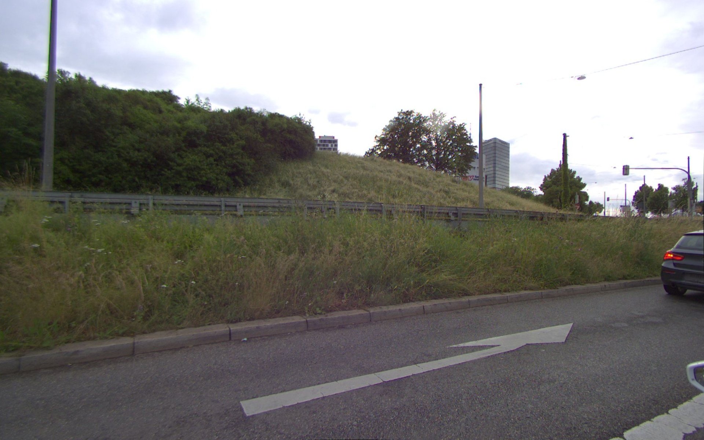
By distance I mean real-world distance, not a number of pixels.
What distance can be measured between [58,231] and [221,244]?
2.35 metres

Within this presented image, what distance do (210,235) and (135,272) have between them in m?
1.40

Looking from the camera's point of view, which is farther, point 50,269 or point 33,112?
point 33,112

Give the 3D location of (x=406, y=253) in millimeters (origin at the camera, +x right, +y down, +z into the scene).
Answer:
(1042, 612, 7339)

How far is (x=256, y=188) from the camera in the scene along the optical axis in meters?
25.0

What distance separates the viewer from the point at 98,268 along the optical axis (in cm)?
504

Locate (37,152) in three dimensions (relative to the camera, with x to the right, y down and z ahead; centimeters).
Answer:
(-1555, -330, 1769)

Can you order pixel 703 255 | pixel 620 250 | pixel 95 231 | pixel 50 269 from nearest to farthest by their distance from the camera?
1. pixel 50 269
2. pixel 95 231
3. pixel 703 255
4. pixel 620 250

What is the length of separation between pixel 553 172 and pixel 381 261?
7697 centimetres

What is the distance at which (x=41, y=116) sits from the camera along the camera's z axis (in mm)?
18787

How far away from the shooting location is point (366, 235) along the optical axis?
6870 mm

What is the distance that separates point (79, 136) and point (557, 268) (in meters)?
22.7

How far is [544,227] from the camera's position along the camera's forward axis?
32.9ft

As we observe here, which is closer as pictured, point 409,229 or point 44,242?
point 44,242

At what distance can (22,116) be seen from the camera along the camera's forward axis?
17.0 meters

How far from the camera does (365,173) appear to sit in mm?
32193

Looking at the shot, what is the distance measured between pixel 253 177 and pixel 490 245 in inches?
813

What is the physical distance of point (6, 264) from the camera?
4.62 m

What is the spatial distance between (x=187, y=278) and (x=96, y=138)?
19.4 m

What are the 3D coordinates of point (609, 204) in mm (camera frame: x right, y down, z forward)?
(9381, -648, 13289)

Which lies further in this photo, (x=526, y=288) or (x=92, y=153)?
(x=92, y=153)

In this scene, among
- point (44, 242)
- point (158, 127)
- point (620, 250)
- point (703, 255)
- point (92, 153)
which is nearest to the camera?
point (44, 242)

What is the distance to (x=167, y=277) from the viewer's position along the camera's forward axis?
5.16 metres
